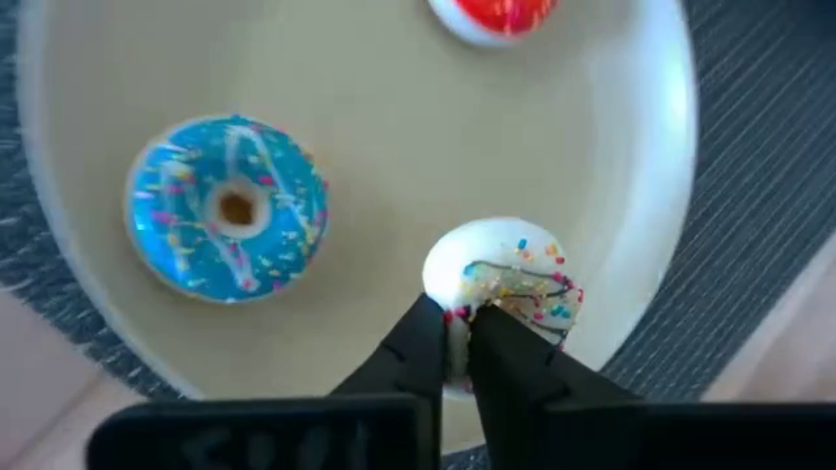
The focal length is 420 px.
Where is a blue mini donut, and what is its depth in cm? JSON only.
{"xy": [227, 201], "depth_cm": 10.8}
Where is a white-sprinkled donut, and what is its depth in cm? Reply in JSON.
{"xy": [494, 263], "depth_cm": 9.9}
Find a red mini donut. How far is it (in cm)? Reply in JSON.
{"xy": [489, 21], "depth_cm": 13.5}
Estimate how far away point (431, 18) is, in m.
0.149
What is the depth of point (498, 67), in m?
0.162
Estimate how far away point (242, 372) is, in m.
0.116
